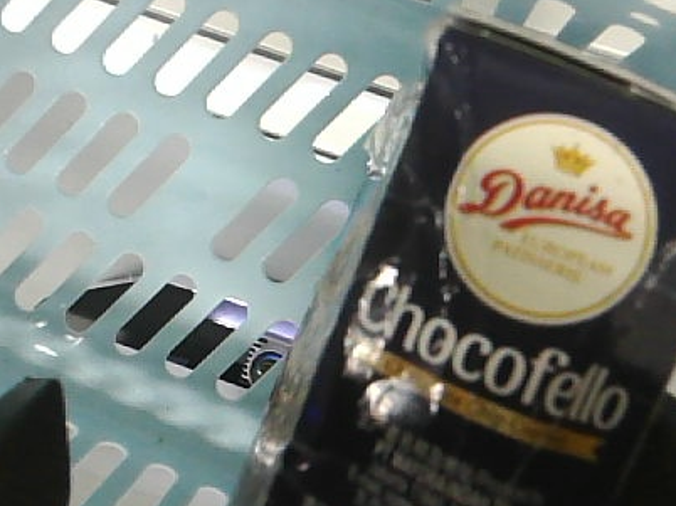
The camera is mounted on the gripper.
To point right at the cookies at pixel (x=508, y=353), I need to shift 20 millimetres right and 25 millimetres up.
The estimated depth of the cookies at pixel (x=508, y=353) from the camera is 93 millimetres.
